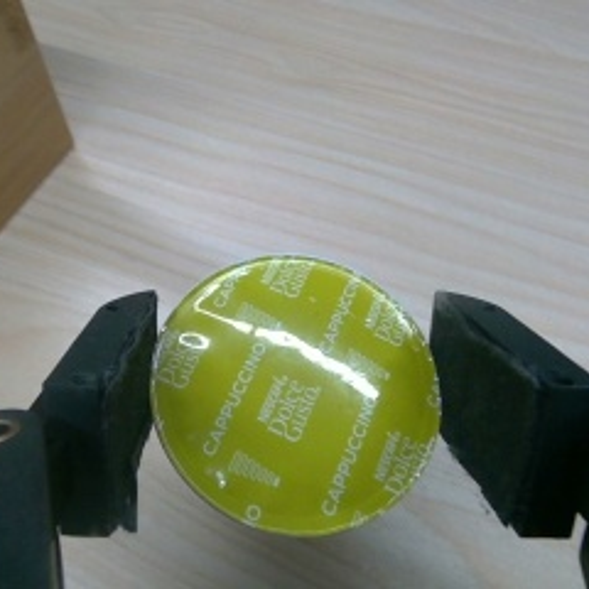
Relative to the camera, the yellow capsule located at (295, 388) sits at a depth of 8.2 centimeters.
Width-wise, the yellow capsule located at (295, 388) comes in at 4.5 centimeters.
